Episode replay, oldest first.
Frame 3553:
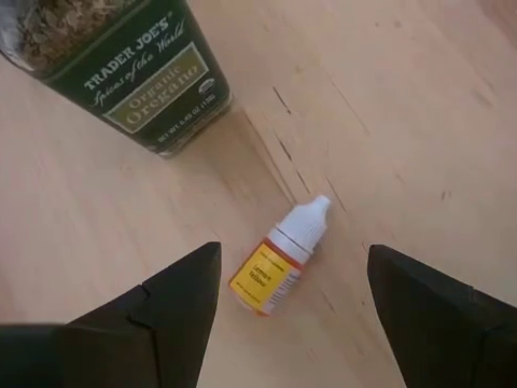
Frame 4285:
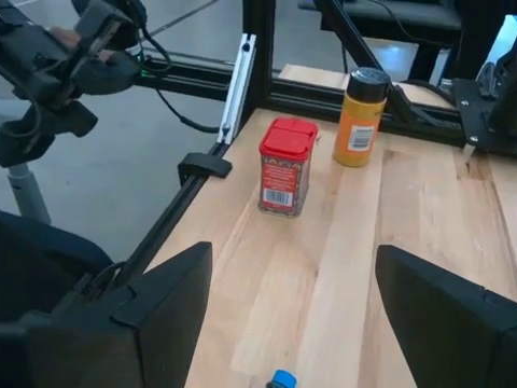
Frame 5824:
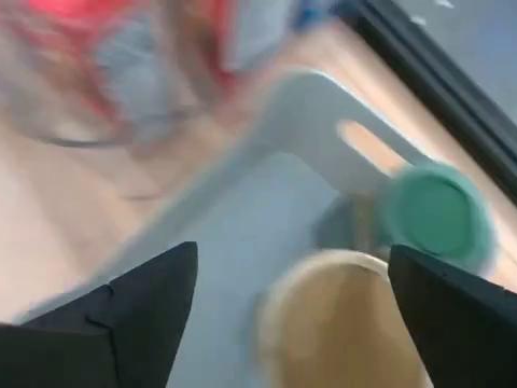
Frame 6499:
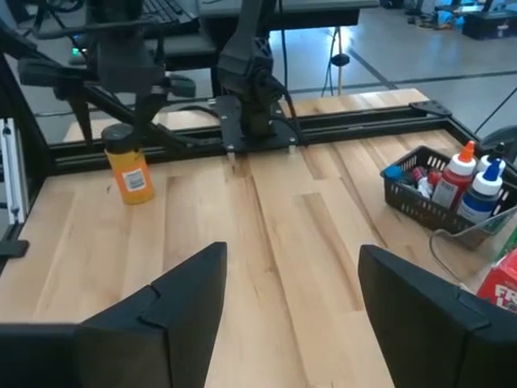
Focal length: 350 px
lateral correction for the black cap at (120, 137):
left
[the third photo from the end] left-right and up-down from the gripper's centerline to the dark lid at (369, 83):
right 9.6 cm; up 3.7 cm
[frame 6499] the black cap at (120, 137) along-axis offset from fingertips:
35.9 cm
